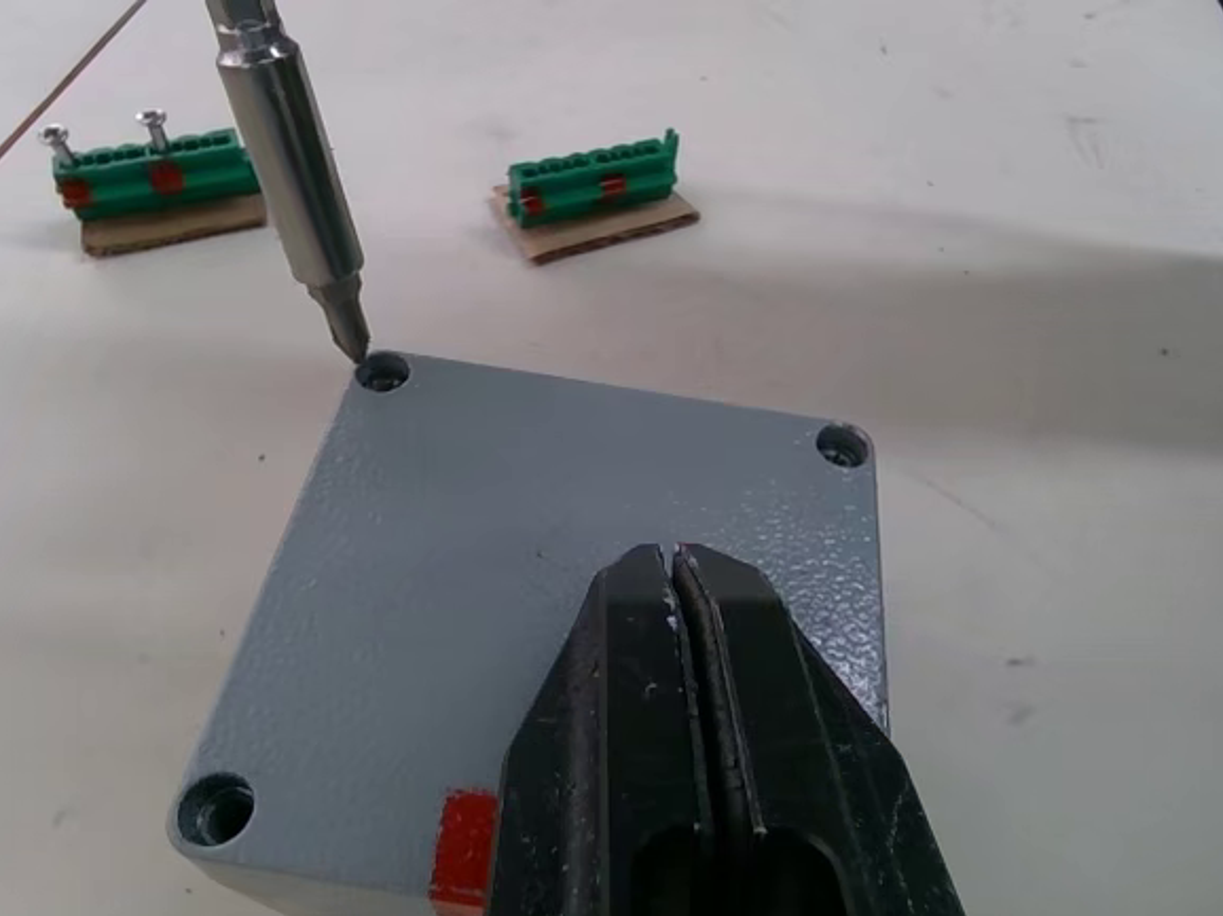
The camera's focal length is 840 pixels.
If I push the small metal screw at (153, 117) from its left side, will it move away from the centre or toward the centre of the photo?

toward the centre

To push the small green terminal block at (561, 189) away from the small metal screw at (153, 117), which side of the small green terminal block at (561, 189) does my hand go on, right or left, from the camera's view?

left

